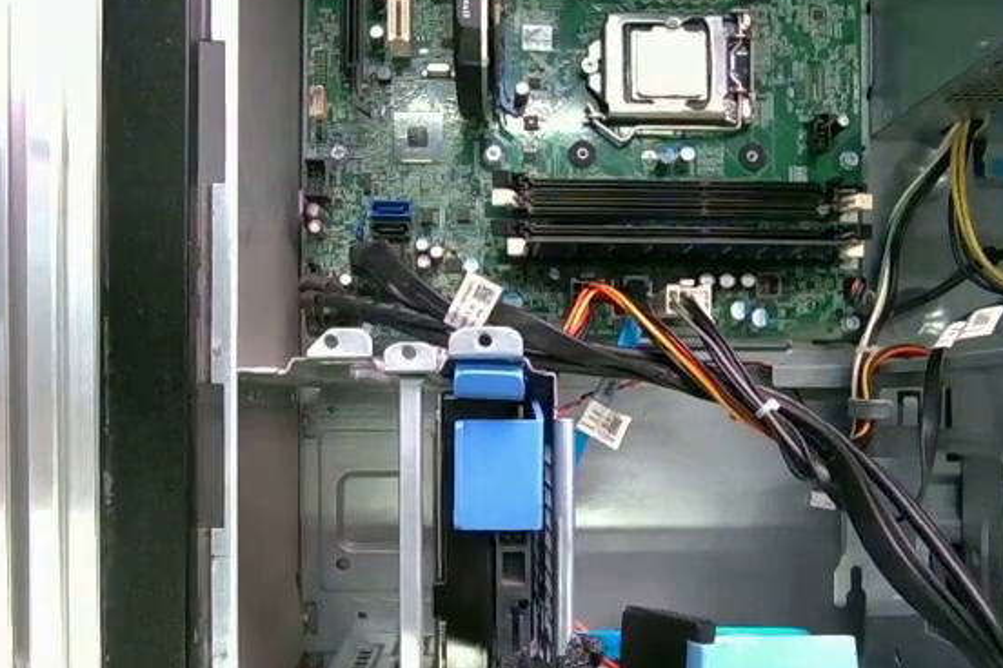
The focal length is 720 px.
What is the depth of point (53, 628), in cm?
32.3
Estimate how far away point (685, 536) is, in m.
0.33
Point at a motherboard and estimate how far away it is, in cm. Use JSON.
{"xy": [547, 126], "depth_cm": 31.0}
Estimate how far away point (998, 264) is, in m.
0.33
